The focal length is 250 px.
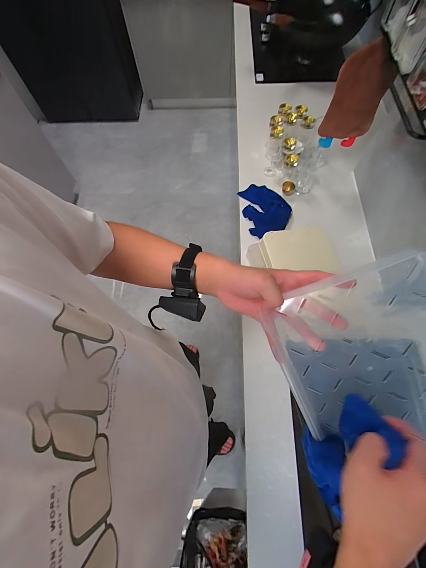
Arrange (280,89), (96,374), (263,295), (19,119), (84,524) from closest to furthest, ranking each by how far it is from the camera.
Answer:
(84,524), (96,374), (263,295), (280,89), (19,119)

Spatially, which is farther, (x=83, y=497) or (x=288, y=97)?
(x=288, y=97)

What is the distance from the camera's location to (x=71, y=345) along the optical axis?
0.221 meters

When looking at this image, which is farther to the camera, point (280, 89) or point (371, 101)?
point (280, 89)

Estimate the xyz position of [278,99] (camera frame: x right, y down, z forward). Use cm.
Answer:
(29.5, -83.4, 115.1)

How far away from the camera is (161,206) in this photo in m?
1.781

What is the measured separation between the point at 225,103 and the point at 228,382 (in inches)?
79.87

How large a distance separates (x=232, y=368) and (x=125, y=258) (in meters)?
1.126

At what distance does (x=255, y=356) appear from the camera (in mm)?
676

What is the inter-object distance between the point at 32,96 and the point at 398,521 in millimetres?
2785

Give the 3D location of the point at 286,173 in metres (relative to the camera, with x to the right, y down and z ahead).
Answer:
(0.251, -0.377, 0.871)

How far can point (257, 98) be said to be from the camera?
3.852ft

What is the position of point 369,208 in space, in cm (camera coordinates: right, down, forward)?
(49.8, -23.9, 80.7)

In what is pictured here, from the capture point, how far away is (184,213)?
1.797m

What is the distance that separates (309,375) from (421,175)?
64.4cm

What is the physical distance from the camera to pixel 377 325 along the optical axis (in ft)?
2.387

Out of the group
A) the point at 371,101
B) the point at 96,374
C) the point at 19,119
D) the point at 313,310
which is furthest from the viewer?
the point at 19,119

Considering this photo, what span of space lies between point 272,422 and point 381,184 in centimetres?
76.5

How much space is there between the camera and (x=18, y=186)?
23.4cm

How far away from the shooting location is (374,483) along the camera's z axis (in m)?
0.259

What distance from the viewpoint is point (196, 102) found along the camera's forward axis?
198.6 centimetres

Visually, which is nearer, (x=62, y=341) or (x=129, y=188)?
(x=62, y=341)

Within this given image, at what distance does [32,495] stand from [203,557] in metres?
0.801
